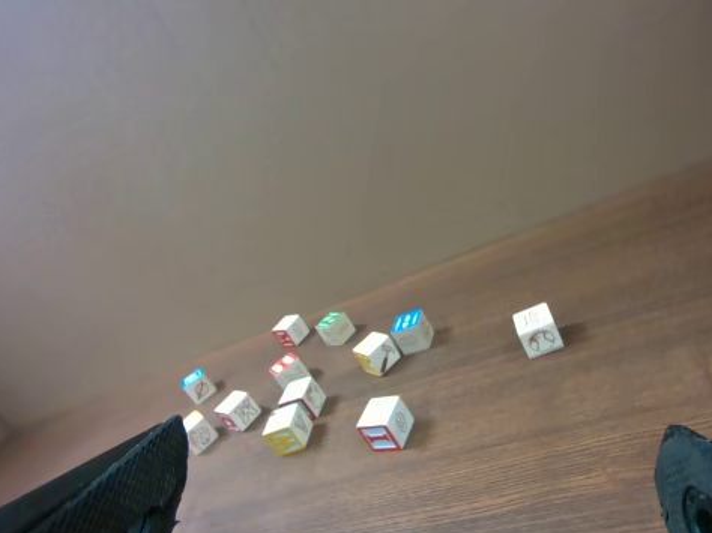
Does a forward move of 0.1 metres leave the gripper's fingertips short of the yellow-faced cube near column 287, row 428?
Yes
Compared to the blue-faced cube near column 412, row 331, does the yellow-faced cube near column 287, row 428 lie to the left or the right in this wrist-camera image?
Left
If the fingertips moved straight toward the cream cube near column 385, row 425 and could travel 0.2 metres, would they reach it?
No
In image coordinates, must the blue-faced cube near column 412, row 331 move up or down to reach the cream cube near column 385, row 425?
Down
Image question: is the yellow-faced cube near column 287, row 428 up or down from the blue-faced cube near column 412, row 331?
Down
